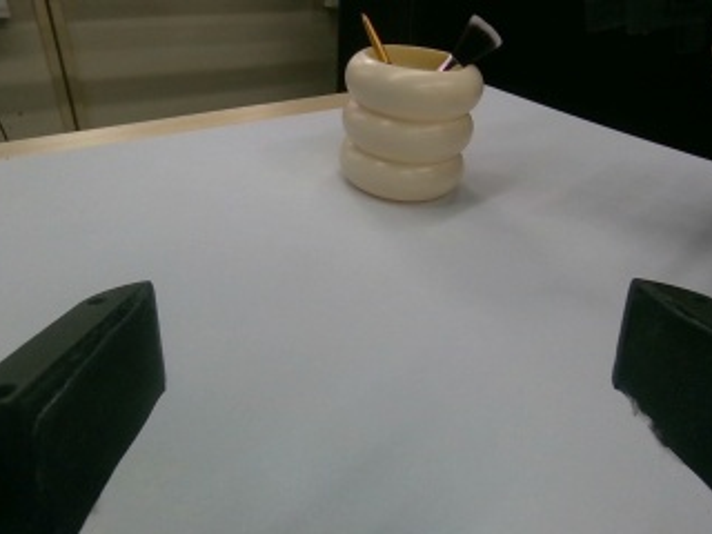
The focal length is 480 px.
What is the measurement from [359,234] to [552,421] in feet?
0.56

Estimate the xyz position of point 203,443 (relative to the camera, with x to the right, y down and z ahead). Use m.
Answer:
(-0.061, 0.071, 0.190)

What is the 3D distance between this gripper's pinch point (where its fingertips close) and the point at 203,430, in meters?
0.12

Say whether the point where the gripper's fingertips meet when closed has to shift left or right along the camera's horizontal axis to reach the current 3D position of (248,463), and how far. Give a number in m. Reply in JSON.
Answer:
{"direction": "left", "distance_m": 0.048}

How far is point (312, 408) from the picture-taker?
0.21m

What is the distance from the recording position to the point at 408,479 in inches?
7.40

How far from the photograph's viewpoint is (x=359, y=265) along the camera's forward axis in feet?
0.99

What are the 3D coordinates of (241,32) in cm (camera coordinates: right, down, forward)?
(-37.7, -77.1, 156.2)

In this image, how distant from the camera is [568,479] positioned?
0.20 metres

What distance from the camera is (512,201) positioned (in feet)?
1.32

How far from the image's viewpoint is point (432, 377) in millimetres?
234

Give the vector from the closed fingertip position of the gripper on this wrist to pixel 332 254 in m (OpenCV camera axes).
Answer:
(-0.022, -0.014, 0.198)

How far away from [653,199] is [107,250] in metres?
0.44

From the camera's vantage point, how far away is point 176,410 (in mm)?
202

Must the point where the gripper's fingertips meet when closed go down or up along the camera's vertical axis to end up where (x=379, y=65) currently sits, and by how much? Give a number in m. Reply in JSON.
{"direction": "up", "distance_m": 0.145}

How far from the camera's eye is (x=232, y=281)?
0.28m

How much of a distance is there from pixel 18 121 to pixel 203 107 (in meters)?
0.54

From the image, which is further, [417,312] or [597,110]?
[597,110]

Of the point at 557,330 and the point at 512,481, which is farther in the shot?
the point at 557,330

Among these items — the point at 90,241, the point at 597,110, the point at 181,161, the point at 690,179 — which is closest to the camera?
the point at 90,241

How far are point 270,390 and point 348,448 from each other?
44 mm

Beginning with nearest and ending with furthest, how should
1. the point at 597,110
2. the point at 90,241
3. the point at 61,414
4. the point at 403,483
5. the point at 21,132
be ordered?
the point at 61,414, the point at 403,483, the point at 90,241, the point at 597,110, the point at 21,132

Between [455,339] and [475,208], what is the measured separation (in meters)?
0.16

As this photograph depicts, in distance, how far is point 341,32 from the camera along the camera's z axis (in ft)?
4.85

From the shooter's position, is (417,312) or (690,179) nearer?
(417,312)

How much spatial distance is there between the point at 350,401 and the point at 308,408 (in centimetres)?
1.9

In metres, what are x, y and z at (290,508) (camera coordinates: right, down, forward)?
(-0.024, 0.088, 0.173)
